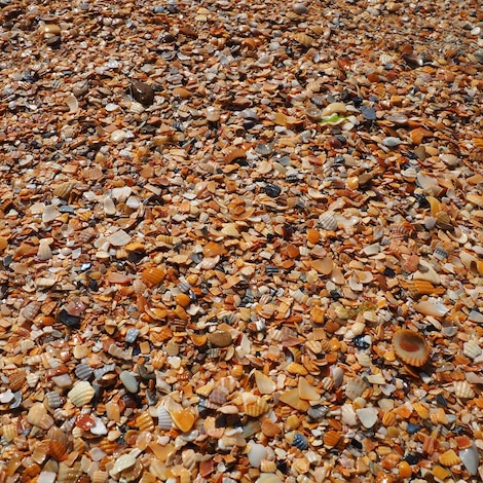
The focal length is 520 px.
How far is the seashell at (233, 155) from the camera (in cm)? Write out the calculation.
Edge pixels: (224, 159), (246, 151)
Physical size ≈ 2.1 cm
Size in the image = √((246 - 224)² + (159 - 151)²) = 23 px
Distance = focal length × physical size / size in the image = 520 × 2.1 / 23 = 47.5 cm
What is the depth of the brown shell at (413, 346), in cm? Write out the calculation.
Edge pixels: (392, 348), (430, 348)
Physical size ≈ 2.6 cm
Size in the image = 430 - 392 = 38 px
Distance = focal length × physical size / size in the image = 520 × 2.6 / 38 = 35.6 cm
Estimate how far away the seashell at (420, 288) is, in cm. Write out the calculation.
Edge pixels: (401, 283), (444, 289)
Physical size ≈ 3.3 cm
Size in the image = √((444 - 401)² + (289 - 283)²) = 43 px
Distance = focal length × physical size / size in the image = 520 × 3.3 / 43 = 39.9 cm
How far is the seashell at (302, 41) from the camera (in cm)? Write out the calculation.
Edge pixels: (294, 34), (312, 46)
Physical size ≈ 2.3 cm
Size in the image = √((312 - 294)² + (46 - 34)²) = 22 px
Distance = focal length × physical size / size in the image = 520 × 2.3 / 22 = 54.4 cm
